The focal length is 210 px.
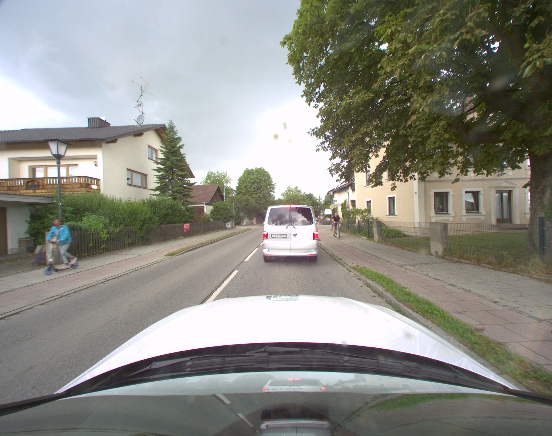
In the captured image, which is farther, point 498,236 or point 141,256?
point 498,236

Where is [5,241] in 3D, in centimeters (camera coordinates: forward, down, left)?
(997, 119, 1327)

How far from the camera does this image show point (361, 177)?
815 inches

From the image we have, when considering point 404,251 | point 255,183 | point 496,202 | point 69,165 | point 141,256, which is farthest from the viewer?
point 255,183

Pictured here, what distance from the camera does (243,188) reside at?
166ft

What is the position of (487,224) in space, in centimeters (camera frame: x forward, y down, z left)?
(1291, 47, -1297)

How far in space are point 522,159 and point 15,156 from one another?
25906mm

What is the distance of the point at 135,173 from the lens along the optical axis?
58.1 feet

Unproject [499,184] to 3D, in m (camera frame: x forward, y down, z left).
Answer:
(12.93, -2.00, -13.72)

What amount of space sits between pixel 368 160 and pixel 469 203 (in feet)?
39.9

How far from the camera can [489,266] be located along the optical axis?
198 inches

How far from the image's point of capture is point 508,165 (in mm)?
5209

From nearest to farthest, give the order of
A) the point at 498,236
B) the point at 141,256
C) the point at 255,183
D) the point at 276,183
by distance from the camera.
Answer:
the point at 141,256
the point at 498,236
the point at 255,183
the point at 276,183

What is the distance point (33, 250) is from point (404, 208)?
70.4 feet

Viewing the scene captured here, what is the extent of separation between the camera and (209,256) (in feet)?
27.9

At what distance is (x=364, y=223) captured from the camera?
14895 mm

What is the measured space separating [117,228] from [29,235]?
480cm

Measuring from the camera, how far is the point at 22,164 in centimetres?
1475

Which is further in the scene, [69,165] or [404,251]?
[69,165]

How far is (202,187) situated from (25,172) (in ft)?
100

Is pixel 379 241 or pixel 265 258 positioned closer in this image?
pixel 265 258

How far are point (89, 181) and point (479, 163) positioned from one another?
1924 cm

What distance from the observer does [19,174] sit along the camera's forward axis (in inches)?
575
